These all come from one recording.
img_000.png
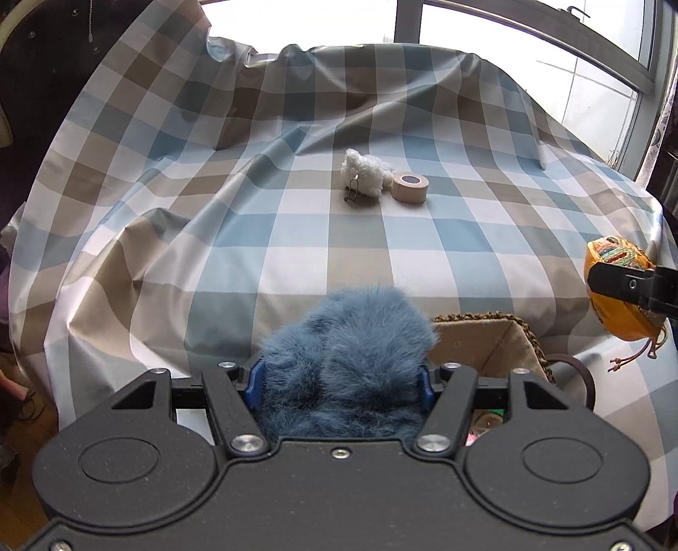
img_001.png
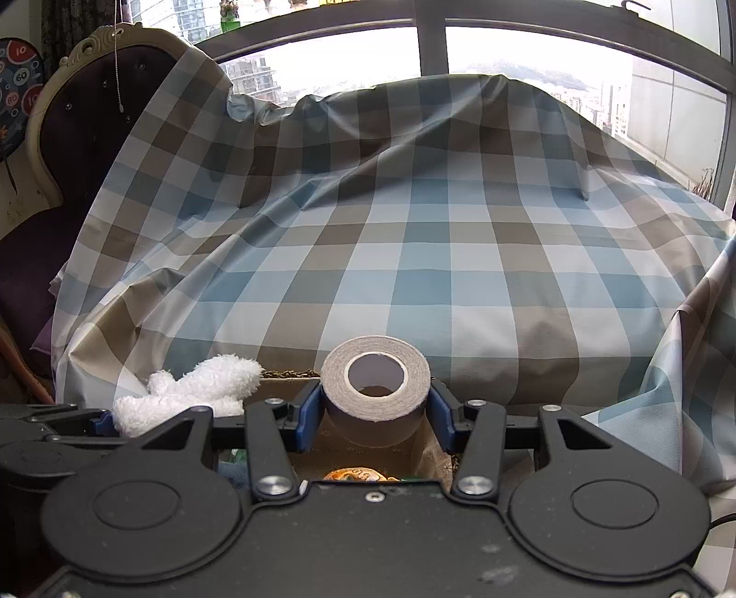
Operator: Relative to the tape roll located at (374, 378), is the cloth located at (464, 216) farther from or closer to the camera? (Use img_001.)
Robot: farther
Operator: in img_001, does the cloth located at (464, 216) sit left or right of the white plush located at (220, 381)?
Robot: right
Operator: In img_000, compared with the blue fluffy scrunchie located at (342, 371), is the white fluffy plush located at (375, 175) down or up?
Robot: up
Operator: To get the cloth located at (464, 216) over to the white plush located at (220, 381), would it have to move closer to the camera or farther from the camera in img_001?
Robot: closer
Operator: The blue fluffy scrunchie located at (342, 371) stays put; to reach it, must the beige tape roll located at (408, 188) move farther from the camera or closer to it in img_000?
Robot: closer
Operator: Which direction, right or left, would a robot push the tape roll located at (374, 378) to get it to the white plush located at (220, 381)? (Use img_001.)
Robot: left
